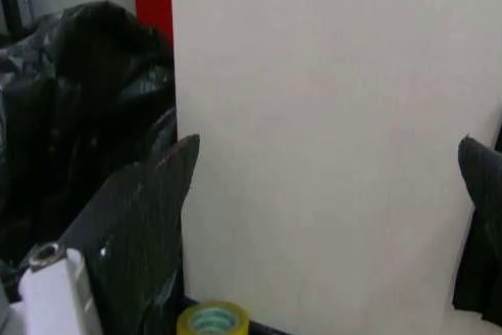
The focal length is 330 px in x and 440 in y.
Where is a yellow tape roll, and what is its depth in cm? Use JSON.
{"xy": [211, 328], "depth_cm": 56.0}
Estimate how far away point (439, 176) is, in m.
0.46
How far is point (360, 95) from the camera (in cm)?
44.9
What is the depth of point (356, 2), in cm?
41.4
